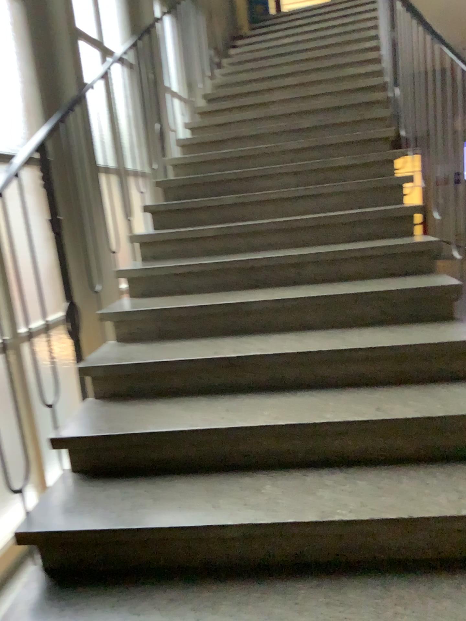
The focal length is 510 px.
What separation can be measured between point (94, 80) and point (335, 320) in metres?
2.01

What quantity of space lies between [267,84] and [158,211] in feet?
7.67

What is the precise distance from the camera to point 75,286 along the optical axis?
10.2 feet

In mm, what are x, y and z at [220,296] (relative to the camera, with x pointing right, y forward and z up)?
(-52, 2410, 36)

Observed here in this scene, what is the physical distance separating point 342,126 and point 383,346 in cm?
223

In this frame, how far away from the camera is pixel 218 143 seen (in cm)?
396

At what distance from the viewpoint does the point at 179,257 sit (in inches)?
113

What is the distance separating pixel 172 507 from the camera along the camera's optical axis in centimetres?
157

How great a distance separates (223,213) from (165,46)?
172 cm

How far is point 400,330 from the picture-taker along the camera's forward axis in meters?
2.08

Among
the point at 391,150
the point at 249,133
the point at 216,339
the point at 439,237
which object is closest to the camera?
the point at 216,339

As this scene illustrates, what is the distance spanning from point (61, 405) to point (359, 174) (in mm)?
2172

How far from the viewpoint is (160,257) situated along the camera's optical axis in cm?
294

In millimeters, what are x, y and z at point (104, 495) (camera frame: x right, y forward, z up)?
(-418, 1681, -627)

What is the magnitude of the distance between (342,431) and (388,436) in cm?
15

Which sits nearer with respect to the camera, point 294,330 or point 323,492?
point 323,492

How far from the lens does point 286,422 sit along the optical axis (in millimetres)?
1749

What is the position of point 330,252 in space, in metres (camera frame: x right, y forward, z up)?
(0.49, 2.57, 0.26)

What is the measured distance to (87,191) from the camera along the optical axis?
2916 mm

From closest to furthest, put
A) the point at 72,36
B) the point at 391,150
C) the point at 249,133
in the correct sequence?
the point at 72,36 → the point at 391,150 → the point at 249,133

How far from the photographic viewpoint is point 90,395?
2.12 metres

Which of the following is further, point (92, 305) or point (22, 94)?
point (92, 305)
